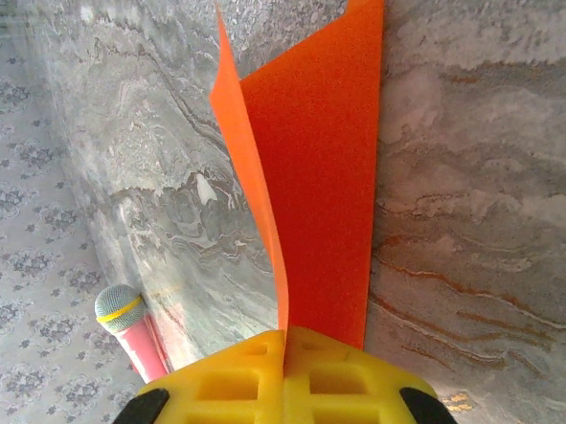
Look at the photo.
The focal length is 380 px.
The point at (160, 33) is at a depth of 18.9 cm.
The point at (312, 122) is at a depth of 11.2 cm.
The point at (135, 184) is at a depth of 31.3 cm.
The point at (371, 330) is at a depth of 13.6 cm.
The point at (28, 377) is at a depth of 58.5 cm.
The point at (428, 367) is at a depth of 12.0 cm.
